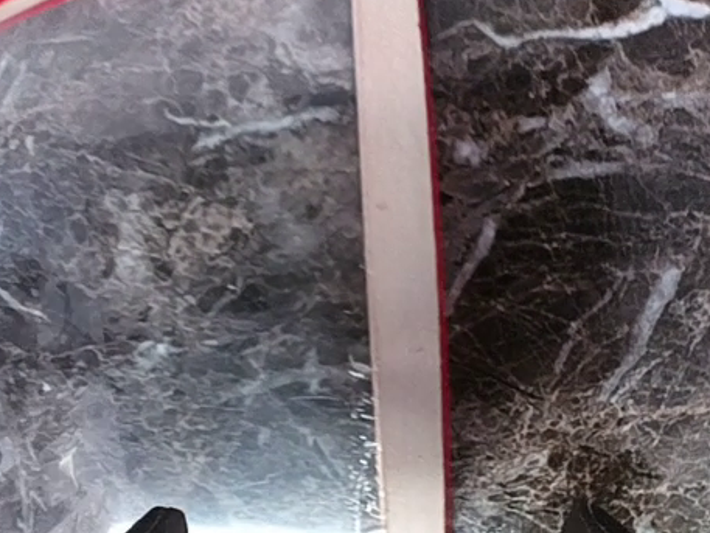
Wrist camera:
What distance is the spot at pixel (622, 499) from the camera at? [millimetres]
129
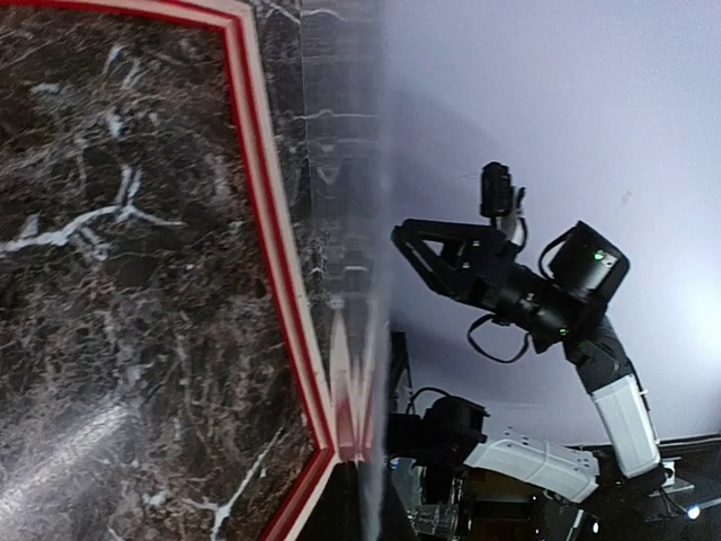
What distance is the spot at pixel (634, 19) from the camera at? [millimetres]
378
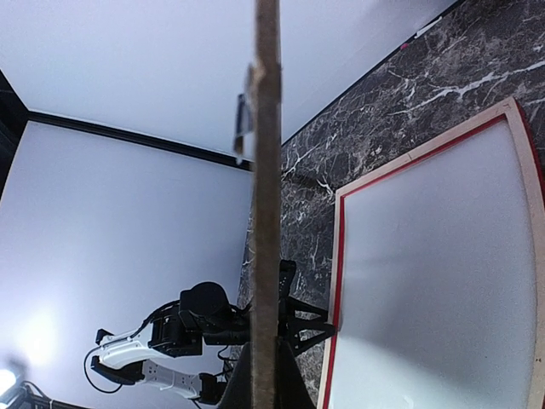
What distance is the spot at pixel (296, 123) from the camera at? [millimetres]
763
